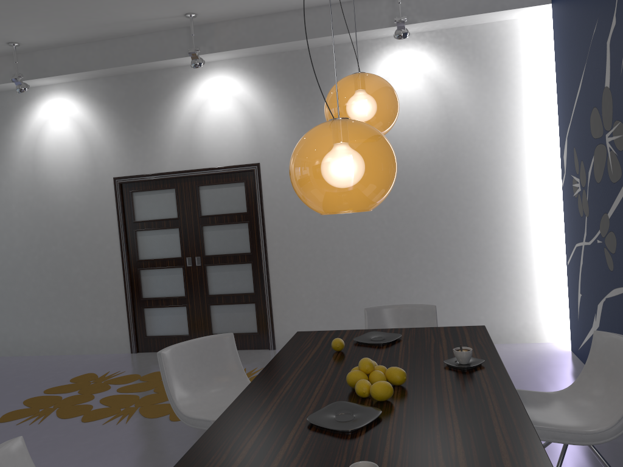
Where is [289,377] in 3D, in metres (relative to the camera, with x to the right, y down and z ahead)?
(-0.10, 0.66, 2.47)

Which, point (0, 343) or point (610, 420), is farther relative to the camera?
point (0, 343)

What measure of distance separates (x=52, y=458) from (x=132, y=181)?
3.30 metres

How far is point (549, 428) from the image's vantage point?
235 cm

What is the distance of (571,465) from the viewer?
9.85 feet

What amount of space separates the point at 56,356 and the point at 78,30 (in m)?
3.73

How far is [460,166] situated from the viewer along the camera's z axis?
544cm

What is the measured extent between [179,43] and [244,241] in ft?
7.21

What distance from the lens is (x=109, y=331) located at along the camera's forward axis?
20.9 ft

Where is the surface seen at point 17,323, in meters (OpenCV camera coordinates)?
(-3.60, 1.10, 6.60)

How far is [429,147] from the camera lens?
548 centimetres

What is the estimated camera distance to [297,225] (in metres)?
5.81

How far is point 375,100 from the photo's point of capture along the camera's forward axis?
7.91 feet

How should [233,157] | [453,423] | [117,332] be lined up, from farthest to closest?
[117,332] → [233,157] → [453,423]

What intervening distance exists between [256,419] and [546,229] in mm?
4218

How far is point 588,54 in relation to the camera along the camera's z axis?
3980mm

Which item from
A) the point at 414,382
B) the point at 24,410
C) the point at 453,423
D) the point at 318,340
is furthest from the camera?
the point at 24,410

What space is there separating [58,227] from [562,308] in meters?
5.65

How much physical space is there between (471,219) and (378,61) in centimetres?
186

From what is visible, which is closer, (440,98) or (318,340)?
(318,340)

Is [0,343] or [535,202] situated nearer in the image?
[535,202]

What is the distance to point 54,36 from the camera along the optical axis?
18.2ft

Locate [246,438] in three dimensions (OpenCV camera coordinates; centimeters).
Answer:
(-22, 70, 185)
